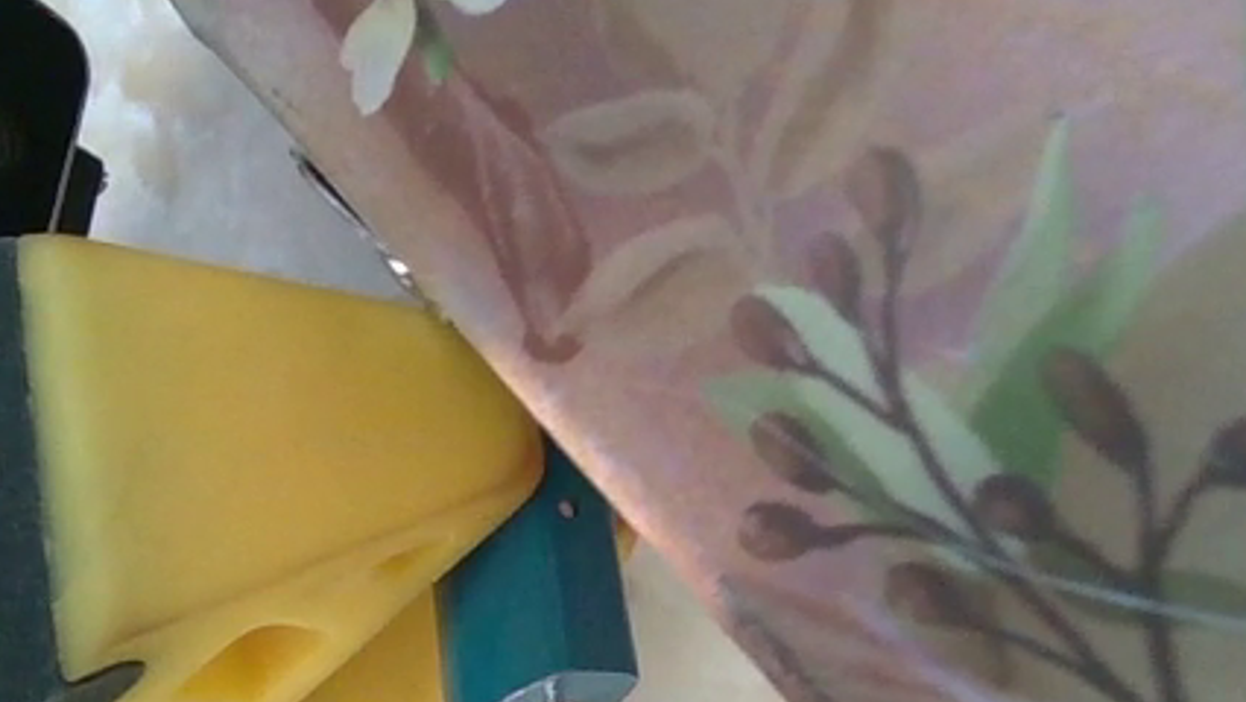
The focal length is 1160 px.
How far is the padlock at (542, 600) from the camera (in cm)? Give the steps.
Real size: about 1.7 cm
Edges: (442, 617), (621, 588)
Size in pixels = sqrt((621 - 442)^2 + (617 - 588)^2) = 181 px
Depth = focal length * real size / size in pixels = 1160 * 1.7 / 181 = 10.9 cm
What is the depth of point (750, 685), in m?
0.15
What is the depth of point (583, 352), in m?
0.08
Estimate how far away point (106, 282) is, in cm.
8.2
